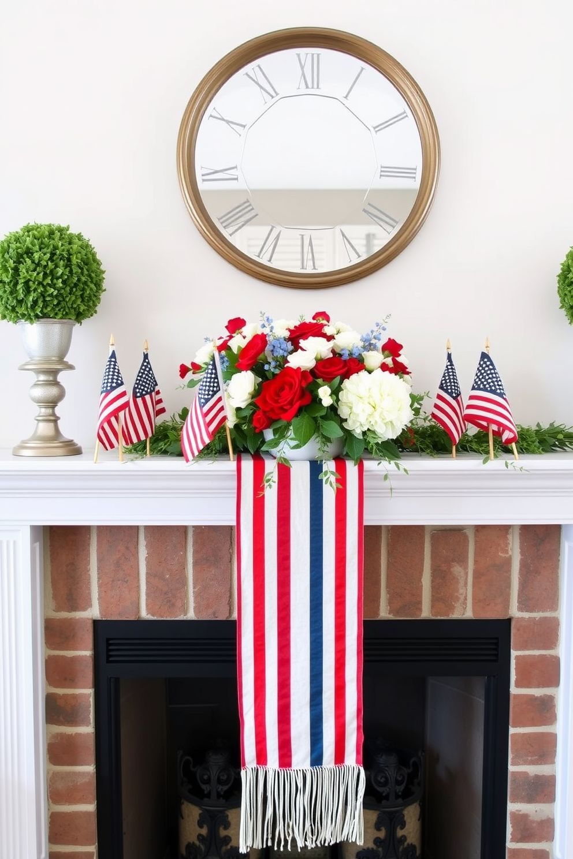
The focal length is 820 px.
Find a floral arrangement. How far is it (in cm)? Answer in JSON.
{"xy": [310, 387], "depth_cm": 161.6}
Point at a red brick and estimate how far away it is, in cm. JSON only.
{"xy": [491, 571], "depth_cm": 183.0}
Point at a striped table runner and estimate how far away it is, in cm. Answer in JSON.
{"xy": [299, 654], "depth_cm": 171.7}
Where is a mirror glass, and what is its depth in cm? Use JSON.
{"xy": [309, 158], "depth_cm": 194.6}
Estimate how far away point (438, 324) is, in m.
1.970
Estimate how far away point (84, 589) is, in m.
1.832
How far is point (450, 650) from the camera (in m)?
1.850
